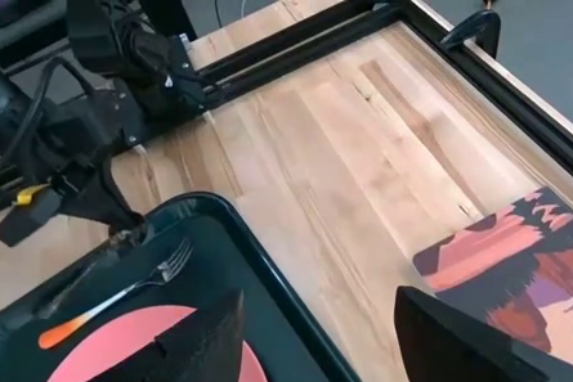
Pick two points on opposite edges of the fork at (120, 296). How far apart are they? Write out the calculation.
Real size ≈ 19.3 cm
Edge pixels: (44, 347), (192, 250)
Apparent size = √((192 − 44)² + (347 − 250)²) = 177 px
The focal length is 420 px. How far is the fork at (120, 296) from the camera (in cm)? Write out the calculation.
Distance = focal length × real size / apparent size = 420 × 19.3 / 177 = 45.8 cm
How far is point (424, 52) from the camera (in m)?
0.552
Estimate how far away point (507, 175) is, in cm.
42.7
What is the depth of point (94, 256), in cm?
48.9
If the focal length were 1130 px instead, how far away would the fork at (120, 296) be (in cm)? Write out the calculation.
Distance = focal length × real size / apparent size = 1130 × 19.3 / 177 = 123.2 cm
